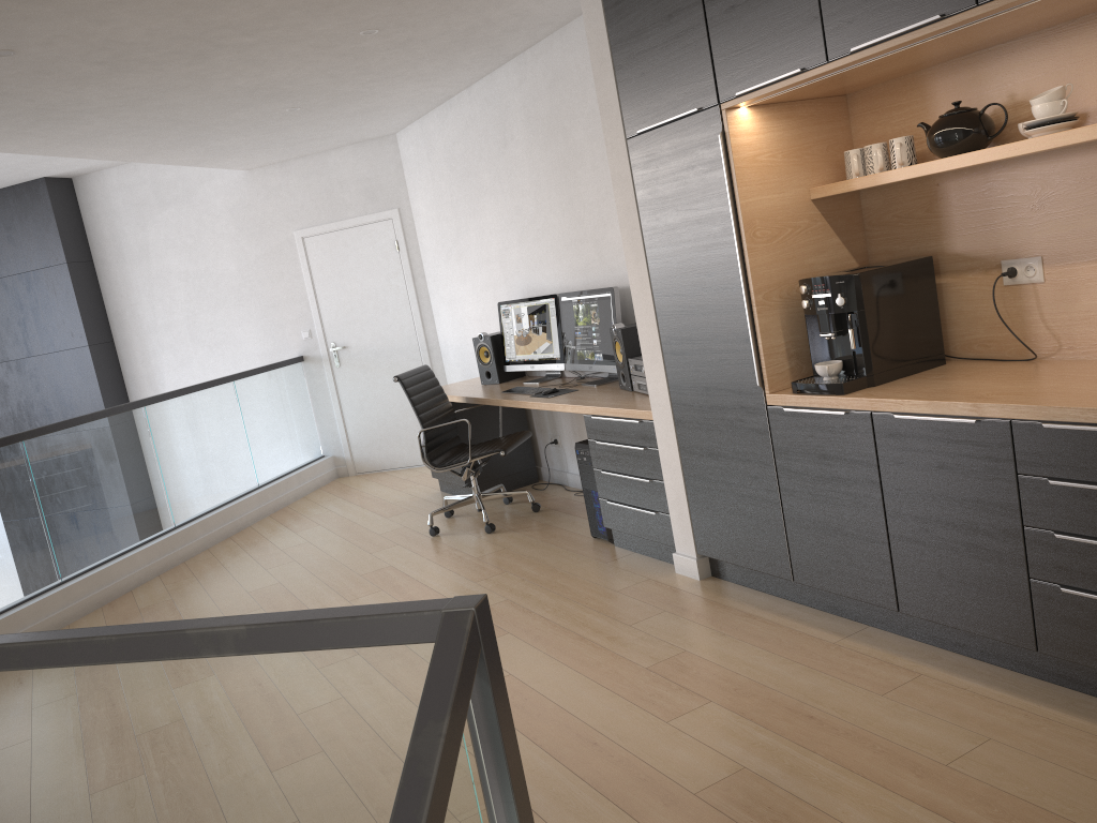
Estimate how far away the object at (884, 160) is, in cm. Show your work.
Opposite edges: (845, 165), (914, 148)
Real size ≈ 25.4 cm
Size in pixels = √((914 - 845)² + (165 - 148)²) = 71 px
Focal length ≈ 950 px
Distance = focal length · real size / size in pixels = 950 · 25.4 / 71 = 339.9 cm
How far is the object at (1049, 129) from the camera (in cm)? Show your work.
Opposite edges: (1021, 133), (1078, 124)
Real size ≈ 16.8 cm
Size in pixels = √((1078 - 1021)² + (133 - 124)²) = 58 px
Distance = focal length · real size / size in pixels = 950 · 16.8 / 58 = 275.2 cm
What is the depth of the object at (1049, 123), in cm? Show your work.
Opposite edges: (1019, 131), (1080, 118)
Real size ≈ 18.3 cm
Size in pixels = √((1080 - 1019)² + (131 - 118)²) = 62 px
Distance = focal length · real size / size in pixels = 950 · 18.3 / 62 = 280.4 cm
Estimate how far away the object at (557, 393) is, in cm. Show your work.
Opposite edges: (532, 396), (577, 389)
Real size ≈ 25.6 cm
Size in pixels = √((577 - 532)² + (396 - 389)²) = 46 px
Distance = focal length · real size / size in pixels = 950 · 25.6 / 46 = 528.7 cm
